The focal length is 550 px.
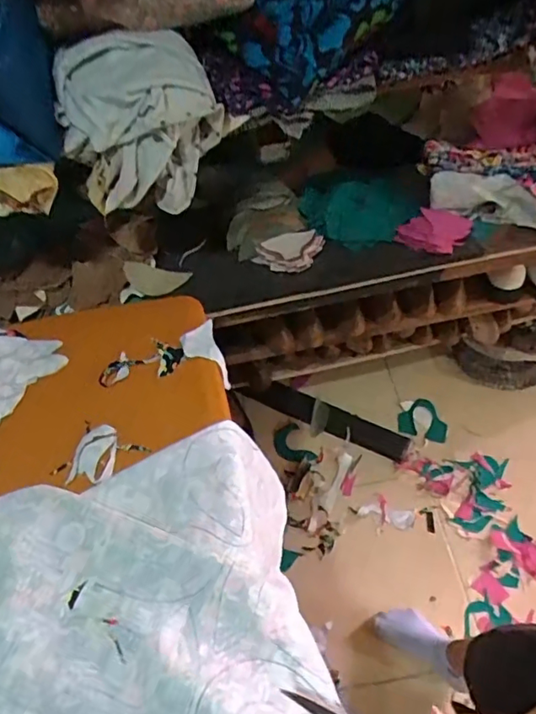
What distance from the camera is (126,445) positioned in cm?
62.2

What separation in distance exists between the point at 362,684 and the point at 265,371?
0.674m

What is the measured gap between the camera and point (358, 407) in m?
1.440

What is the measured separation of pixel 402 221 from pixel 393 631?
2.621 feet

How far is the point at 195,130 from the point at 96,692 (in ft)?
2.021

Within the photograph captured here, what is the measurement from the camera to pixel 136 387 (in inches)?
26.90

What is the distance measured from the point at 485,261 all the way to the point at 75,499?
2.365 ft

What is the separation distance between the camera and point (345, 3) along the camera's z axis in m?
0.656

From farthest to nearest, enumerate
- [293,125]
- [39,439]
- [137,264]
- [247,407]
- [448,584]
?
1. [247,407]
2. [448,584]
3. [137,264]
4. [293,125]
5. [39,439]

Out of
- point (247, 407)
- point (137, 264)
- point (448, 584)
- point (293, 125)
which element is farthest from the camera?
point (247, 407)

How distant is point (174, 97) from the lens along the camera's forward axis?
0.654 metres

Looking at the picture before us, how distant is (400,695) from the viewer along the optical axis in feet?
3.461

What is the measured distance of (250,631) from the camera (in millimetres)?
480

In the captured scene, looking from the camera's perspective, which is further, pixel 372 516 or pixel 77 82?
pixel 372 516

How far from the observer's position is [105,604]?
50.0 cm

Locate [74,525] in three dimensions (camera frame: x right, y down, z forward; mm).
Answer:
(-189, 165, 542)

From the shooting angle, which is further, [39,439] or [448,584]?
[448,584]

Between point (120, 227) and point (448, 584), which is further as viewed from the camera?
point (448, 584)

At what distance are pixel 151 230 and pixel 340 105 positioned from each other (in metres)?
0.380

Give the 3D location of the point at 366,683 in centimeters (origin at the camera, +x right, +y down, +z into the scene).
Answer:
(19.1, 63.5, 107.8)

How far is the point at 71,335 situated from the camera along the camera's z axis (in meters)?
0.735

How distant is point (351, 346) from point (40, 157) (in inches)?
31.53

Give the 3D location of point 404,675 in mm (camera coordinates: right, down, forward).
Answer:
(263, 612, 1064)
